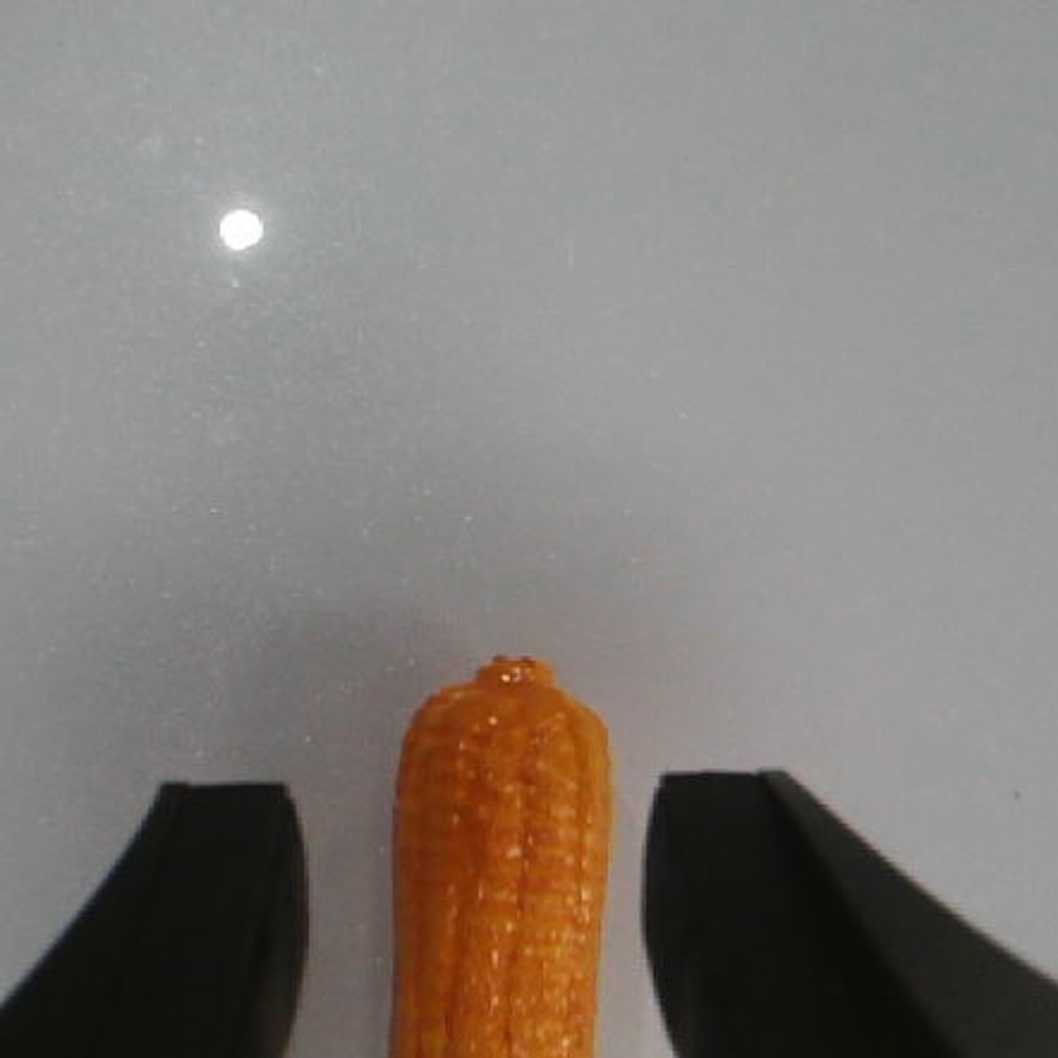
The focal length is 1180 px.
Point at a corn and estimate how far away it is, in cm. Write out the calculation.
Location: (503, 800)
Edge pixels: (395, 901), (601, 907)
Apparent size = √((601 - 395)² + (907 - 901)²) = 206 px
Real size ≈ 3.9 cm
Depth = focal length × real size / apparent size = 1180 × 3.9 / 206 = 22.3 cm
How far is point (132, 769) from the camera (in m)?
0.27
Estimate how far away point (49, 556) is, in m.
0.28
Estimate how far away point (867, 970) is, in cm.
8.3
